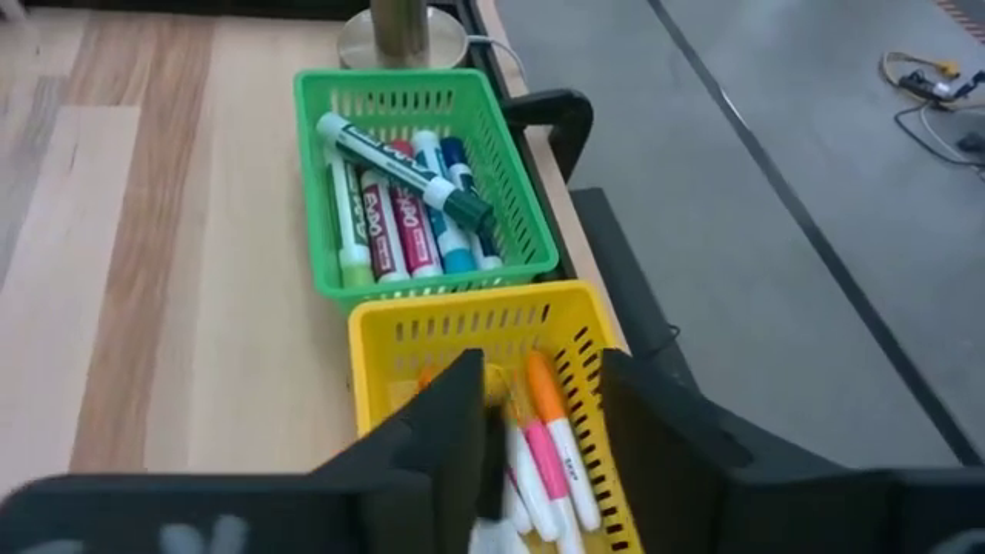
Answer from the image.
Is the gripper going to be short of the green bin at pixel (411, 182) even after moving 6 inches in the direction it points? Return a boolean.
true

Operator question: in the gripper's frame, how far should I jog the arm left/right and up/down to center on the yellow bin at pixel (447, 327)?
Go 0.032 meters to the left and 0.047 meters down.

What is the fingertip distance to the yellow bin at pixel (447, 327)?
It's 0.128 meters.

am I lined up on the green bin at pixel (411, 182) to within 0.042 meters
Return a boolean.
false

